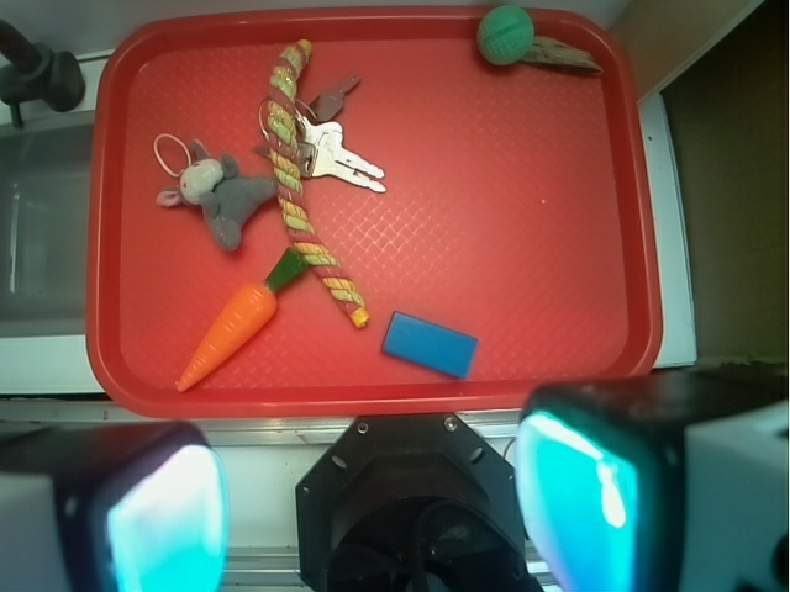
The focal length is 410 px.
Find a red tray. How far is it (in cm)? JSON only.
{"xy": [593, 247], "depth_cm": 30.4}
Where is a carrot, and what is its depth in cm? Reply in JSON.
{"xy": [231, 326], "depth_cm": 27.1}
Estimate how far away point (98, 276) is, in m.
0.285
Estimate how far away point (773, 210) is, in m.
0.233
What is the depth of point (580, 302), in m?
0.300
